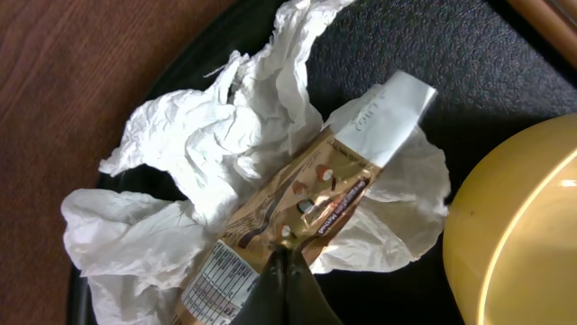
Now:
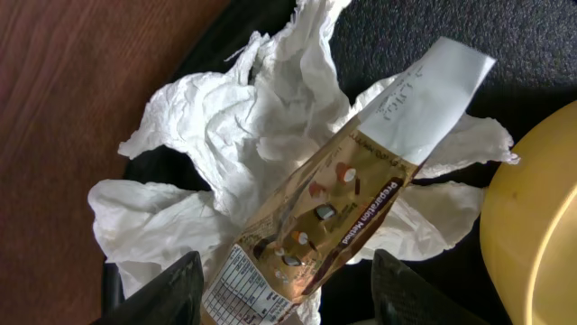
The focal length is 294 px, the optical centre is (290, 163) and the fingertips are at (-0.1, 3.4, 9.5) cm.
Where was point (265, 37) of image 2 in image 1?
[245, 57]
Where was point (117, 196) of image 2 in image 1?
[91, 205]
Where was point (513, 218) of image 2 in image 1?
[471, 233]
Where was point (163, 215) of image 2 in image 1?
[140, 226]
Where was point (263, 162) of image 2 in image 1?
[240, 177]
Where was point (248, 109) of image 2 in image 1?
[227, 128]
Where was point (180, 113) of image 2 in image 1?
[161, 132]
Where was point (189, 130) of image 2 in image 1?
[169, 147]
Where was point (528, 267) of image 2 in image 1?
[482, 278]
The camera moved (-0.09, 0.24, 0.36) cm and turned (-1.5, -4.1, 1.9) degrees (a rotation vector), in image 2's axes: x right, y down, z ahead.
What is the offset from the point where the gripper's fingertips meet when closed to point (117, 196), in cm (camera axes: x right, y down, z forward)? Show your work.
In image 1: (91, 205)
Lens distortion: small
With the camera's turn undone = (91, 205) rotated by (1.5, 4.1, -1.9) degrees = (122, 201)
Parallax in x = 122 - 117 = 5 px, too small to triangulate
Depth by eye ≈ 9.9 cm
Right of the camera = (x - centre x) · depth / focal length = (117 - 290) · 9.9 / 294 = -5.8 cm
Down from the camera = (y - centre y) · depth / focal length = (196 - 163) · 9.9 / 294 = 1.1 cm
From the fingertips = (right, down, depth) - fingertips = (-5.8, 1.1, 9.9) - (-0.1, 3.4, 9.5) = (-5.7, -2.3, 0.4) cm
Would the fingertips close on that exact spot? no
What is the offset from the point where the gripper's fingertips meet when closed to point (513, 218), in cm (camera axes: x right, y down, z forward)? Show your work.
In image 1: (471, 233)
Lens distortion: small
With the camera's turn undone = (471, 233) rotated by (1.5, 4.1, -1.9) degrees = (502, 221)
Parallax in x = 502 - 513 = -11 px
Pixels from centre = 502 - 290 = 212 px
Depth = (focal length · move right - pixels from centre · move ahead) / parallax = (294 · (-0.09) - 212 · 0.36) / (-11) = (-26.46 - 76.32) / (-11) = -102.78 / (-11) = 9.3 cm
Right of the camera = (x - centre x) · depth / focal length = (513 - 290) · 9.3 / 294 = 7.1 cm
Down from the camera = (y - centre y) · depth / focal length = (218 - 163) · 9.3 / 294 = 1.7 cm
From the fingertips = (right, down, depth) - fingertips = (7.1, 1.7, 9.3) - (-0.1, 3.4, 9.5) = (7.2, -1.7, -0.2) cm
Would the fingertips close on that exact spot? no
